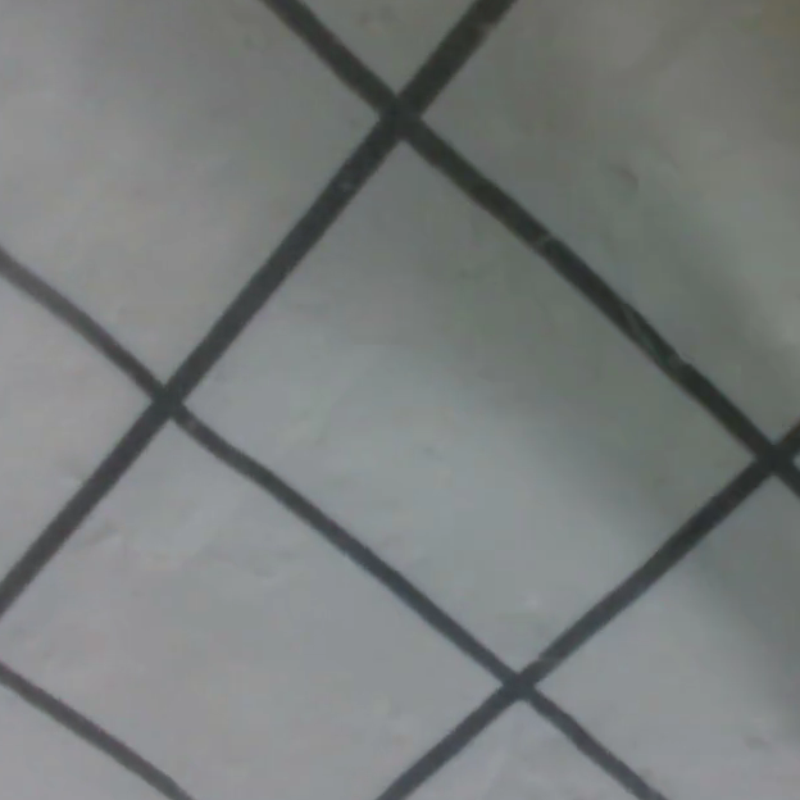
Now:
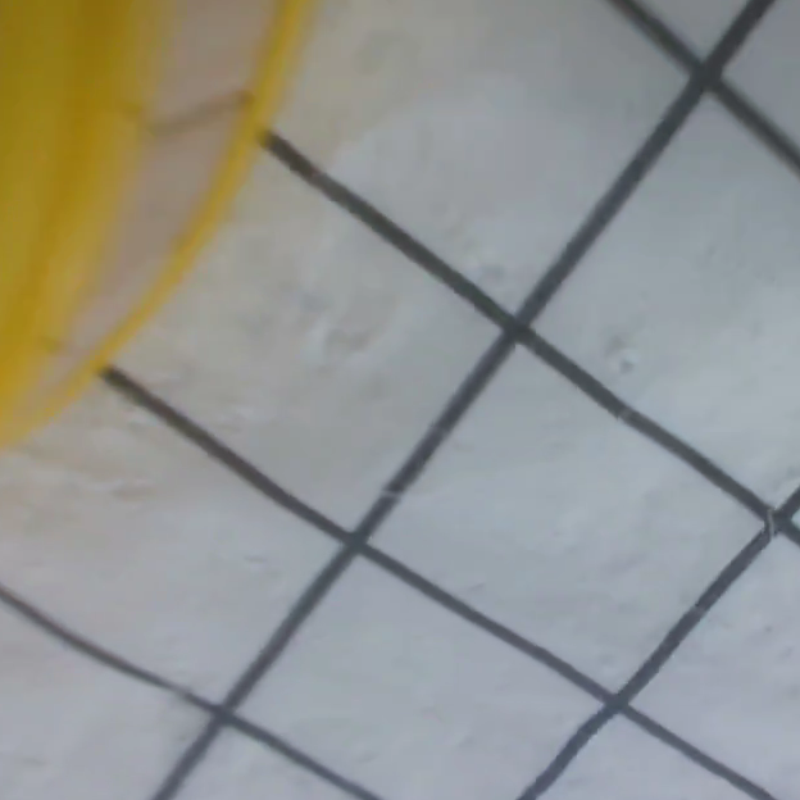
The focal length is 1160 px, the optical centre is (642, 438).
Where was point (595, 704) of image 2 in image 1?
out of view
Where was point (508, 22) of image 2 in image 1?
out of view
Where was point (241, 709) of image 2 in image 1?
out of view
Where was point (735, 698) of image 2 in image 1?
out of view
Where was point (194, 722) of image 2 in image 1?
out of view
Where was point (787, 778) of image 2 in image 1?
out of view
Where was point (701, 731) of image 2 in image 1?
out of view
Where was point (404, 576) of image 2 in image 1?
out of view
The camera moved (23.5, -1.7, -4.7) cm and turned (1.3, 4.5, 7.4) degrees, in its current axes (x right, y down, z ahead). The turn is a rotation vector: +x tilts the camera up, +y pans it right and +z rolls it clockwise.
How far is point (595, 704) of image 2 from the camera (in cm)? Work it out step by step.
Same point in image 1: out of view, so can't triangulate
Estimated depth ≈ 18.8 cm
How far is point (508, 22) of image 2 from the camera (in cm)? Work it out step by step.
Same point in image 1: out of view, so can't triangulate
Estimated depth ≈ 14.3 cm
